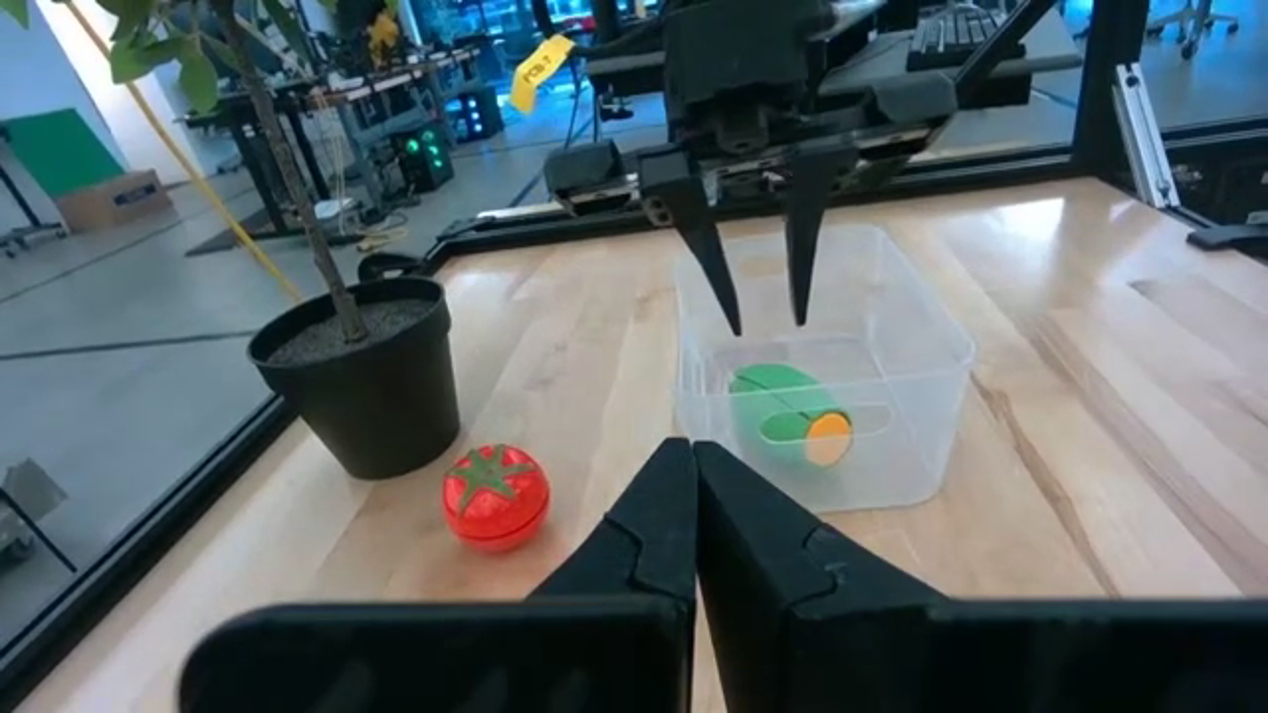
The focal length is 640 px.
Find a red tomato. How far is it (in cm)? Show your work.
Location: (492, 492)
Endpoints: (442, 498), (549, 498)
Span in pixels = 549 - 442 = 107 px
True span ~ 5.4 cm
Distance = focal length * true span / span in pixels = 640 * 5.4 / 107 = 32.3 cm
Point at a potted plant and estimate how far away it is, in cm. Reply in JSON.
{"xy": [365, 377], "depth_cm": 36.1}
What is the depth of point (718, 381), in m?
0.45
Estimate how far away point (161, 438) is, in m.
2.27
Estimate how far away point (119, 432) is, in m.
2.37
